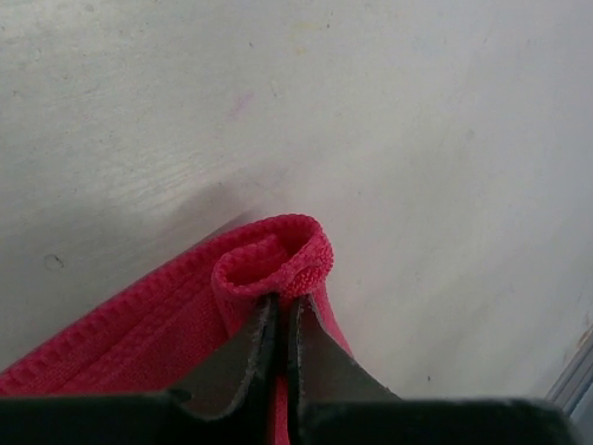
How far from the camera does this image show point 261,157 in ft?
0.542

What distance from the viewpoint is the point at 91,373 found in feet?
0.444

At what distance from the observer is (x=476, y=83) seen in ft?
0.791

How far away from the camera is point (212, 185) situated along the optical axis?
15.6cm

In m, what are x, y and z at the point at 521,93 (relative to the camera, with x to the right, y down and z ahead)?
(0.138, -0.079, 0.274)

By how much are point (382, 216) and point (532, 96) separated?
0.150 meters

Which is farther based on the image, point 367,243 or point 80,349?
point 367,243

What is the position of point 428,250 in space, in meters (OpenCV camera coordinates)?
(0.071, 0.015, 0.246)

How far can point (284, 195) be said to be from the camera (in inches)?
6.90

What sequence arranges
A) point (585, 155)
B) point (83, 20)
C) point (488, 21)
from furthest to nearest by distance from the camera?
1. point (585, 155)
2. point (488, 21)
3. point (83, 20)

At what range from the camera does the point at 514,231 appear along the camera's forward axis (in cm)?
30.8

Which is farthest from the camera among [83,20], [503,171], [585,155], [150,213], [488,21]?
[585,155]

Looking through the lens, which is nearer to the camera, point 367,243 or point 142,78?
point 142,78

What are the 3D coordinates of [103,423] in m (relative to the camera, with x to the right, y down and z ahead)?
(-0.014, 0.014, 0.033)

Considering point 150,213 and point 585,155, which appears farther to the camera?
point 585,155

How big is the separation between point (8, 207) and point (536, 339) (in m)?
0.395

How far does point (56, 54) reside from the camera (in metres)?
0.119

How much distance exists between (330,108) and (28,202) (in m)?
0.109

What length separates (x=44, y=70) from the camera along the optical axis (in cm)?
11.8

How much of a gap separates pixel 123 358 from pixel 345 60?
0.436 ft

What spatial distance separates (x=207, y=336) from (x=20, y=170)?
0.237ft

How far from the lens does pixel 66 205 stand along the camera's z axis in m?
0.128

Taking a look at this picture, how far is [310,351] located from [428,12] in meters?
0.174
